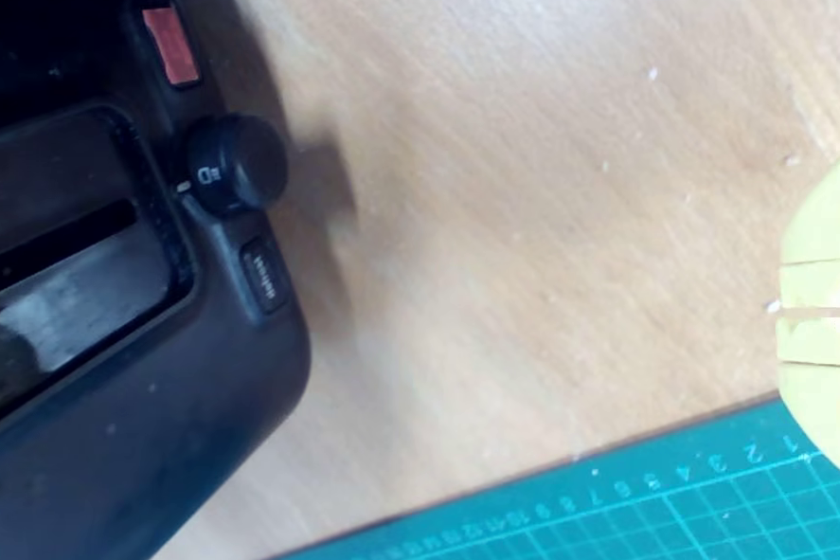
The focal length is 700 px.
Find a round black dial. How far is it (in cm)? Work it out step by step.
Location: (234, 163)
Opposite edges: (188, 176), (284, 149)
Size in the image = sqrt((284 - 188)**2 + (176 - 149)**2) = 100 px
Actual size ~ 3.4 cm
Depth = focal length * actual size / size in the image = 700 * 3.4 / 100 = 23.8 cm
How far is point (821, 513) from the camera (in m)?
0.25
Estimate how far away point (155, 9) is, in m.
0.22
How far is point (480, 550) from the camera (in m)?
0.35
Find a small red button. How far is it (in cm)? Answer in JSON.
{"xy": [171, 45], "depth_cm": 22.7}
